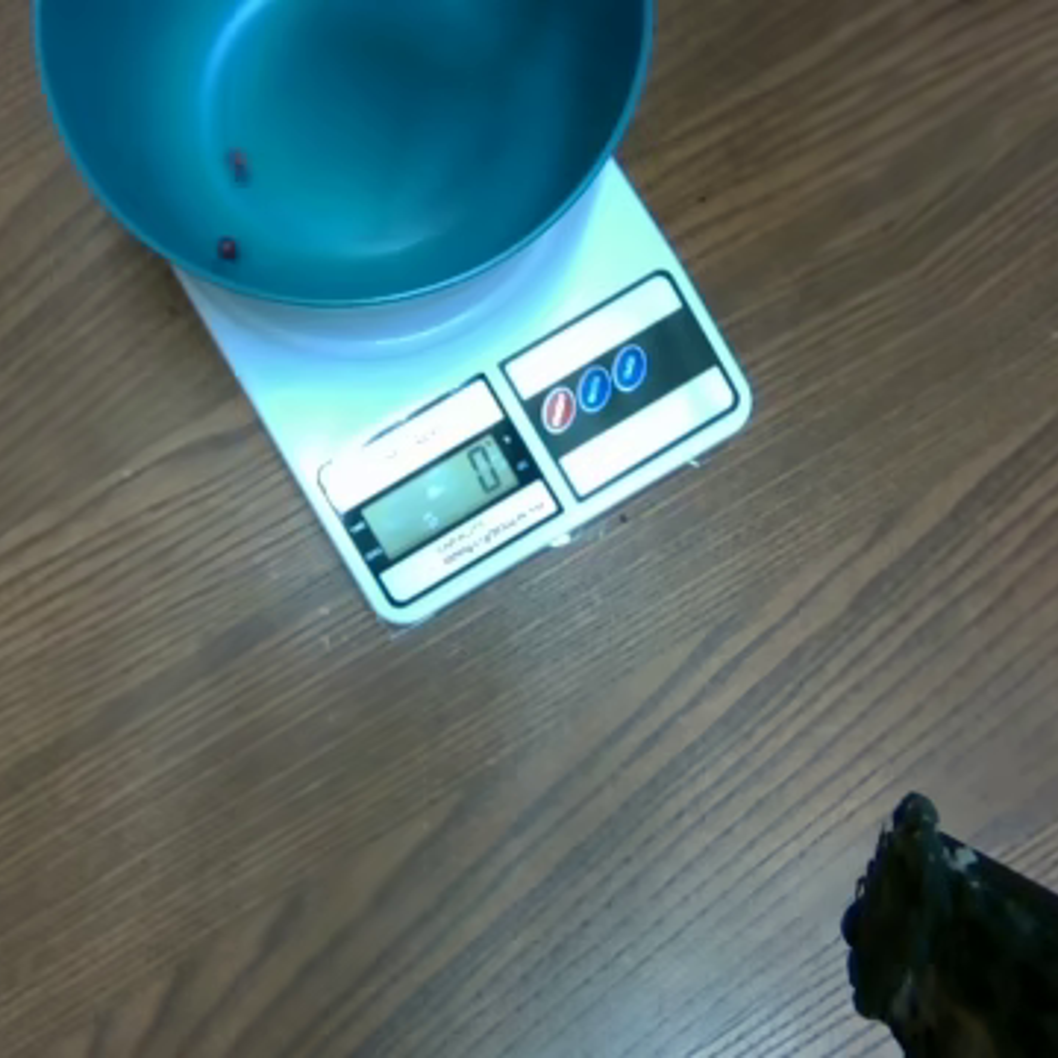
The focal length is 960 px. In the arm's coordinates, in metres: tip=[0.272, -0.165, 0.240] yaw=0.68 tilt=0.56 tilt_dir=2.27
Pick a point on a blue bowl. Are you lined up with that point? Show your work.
Blue bowl: pixel (336, 145)
Spot straight below the gripper: (426, 698)
Error right in the image ≈ -0.033 m
Error up in the image ≈ 0.190 m
Image right, in the arm's axes = (cos(yaw), sin(yaw)) = (cos(0.68), sin(0.68)) = (0.778, 0.629)
Image up, in the arm's axes = (-sin(yaw), cos(yaw)) = (-0.629, 0.778)
Move = error right × image right + error up × image up = -0.033 × (0.778, 0.629) + 0.190 × (-0.629, 0.778) = (-0.145, 0.127) m
New position = tip + move = (0.272, -0.165) + (-0.145, 0.127) = (0.127, -0.038) m
Distance to move = √((-0.145)² + 0.127²) = 0.193 m
Lined up (within 0.02 m)? 0.193 ≥ 0.02, so no
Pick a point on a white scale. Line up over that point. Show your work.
White scale: pixel (477, 409)
Spot straight below the gripper: (426, 698)
Error right in the image ≈ 0.017 m
Error up in the image ≈ 0.101 m
Image right, in the arm's axes = (cos(yaw), sin(yaw)) = (cos(0.68), sin(0.68)) = (0.778, 0.629)
Image up, in the arm's axes = (-sin(yaw), cos(yaw)) = (-0.629, 0.778)
Move = error right × image right + error up × image up = 0.017 × (0.778, 0.629) + 0.101 × (-0.629, 0.778) = (-0.050, 0.089) m
New position = tip + move = (0.272, -0.165) + (-0.050, 0.089) = (0.222, -0.076) m
Distance to move = √((-0.050)² + 0.089²) = 0.102 m
Lined up already (within 0.02 m)? 0.102 ≥ 0.02, so no
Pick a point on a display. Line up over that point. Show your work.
Display: pixel (471, 480)
Spot straight below the gripper: (426, 698)
Error right in the image ≈ 0.015 m
Error up in the image ≈ 0.076 m
Image right, in the arm's axes = (cos(yaw), sin(yaw)) = (cos(0.68), sin(0.68)) = (0.778, 0.629)
Image up, in the arm's axes = (-sin(yaw), cos(yaw)) = (-0.629, 0.778)
Move = error right × image right + error up × image up = 0.015 × (0.778, 0.629) + 0.076 × (-0.629, 0.778) = (-0.036, 0.069) m
New position = tip + move = (0.272, -0.165) + (-0.036, 0.069) = (0.236, -0.096) m
Distance to move = √((-0.036)² + 0.069²) = 0.078 m
Lined up already (within 0.02 m)? 0.078 ≥ 0.02, so no
